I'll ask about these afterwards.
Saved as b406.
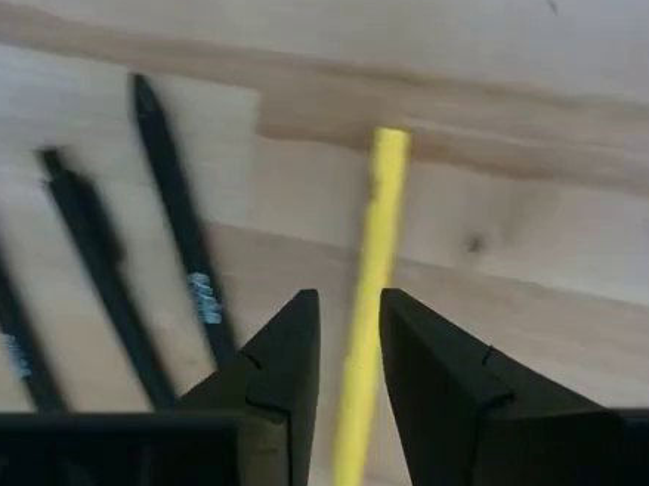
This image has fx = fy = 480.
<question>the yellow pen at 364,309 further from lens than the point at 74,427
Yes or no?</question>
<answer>Yes</answer>
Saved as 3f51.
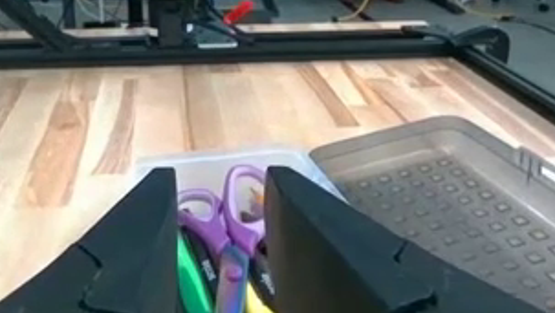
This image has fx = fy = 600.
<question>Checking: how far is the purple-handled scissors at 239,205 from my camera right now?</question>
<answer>Close to 0.449m.</answer>
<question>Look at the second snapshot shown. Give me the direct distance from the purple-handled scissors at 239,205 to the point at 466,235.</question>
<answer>They're about 0.156m apart.</answer>
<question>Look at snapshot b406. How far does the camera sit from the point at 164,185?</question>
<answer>The point at 164,185 sits about 0.147m away.</answer>
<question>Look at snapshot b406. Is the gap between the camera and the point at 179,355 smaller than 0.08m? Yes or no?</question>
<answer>No</answer>
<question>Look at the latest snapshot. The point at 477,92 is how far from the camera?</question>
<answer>Roughly 0.703m from the viewpoint.</answer>
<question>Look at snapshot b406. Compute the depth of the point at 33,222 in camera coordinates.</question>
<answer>Approximately 0.162m.</answer>
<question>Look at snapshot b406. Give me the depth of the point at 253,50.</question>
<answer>0.137m from the camera.</answer>
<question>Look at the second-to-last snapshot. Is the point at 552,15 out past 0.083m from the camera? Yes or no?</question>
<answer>Yes</answer>
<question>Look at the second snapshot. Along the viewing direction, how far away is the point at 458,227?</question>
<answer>Around 0.441m.</answer>
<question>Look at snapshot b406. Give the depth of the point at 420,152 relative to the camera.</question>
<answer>That's 0.143m.</answer>
